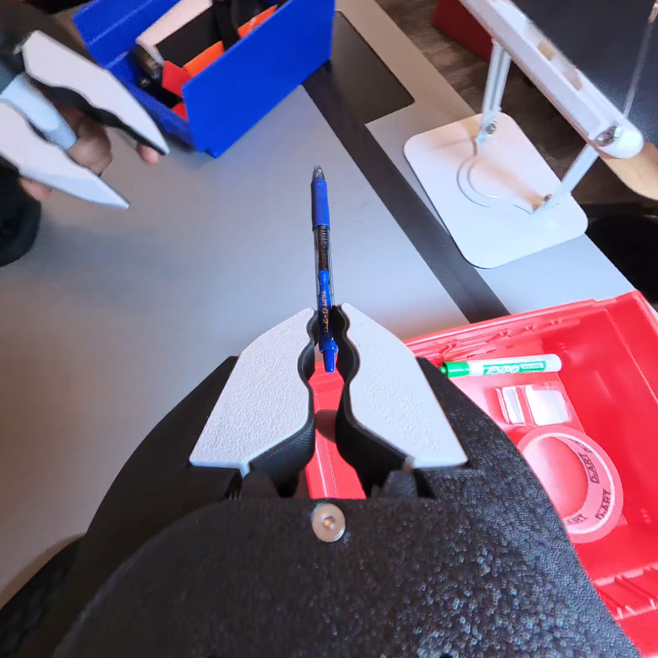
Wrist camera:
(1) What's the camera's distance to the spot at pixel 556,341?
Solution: 291 millimeters.
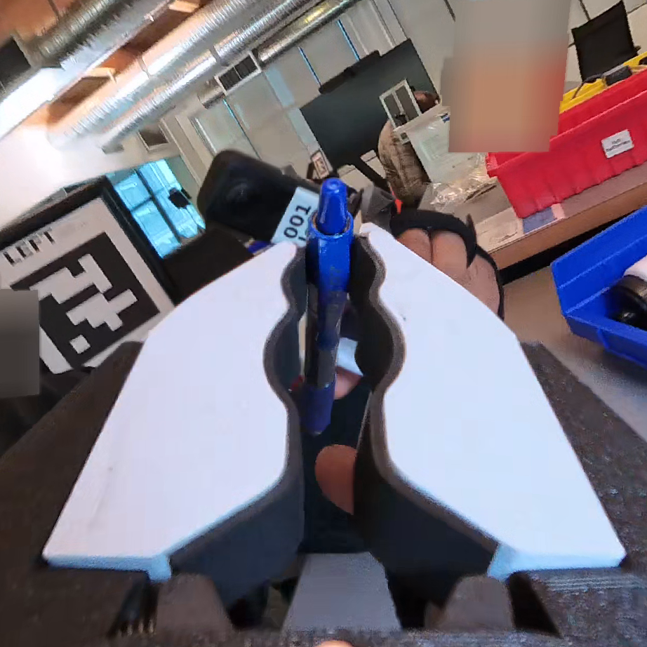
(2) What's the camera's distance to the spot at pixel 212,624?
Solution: 59 millimeters.
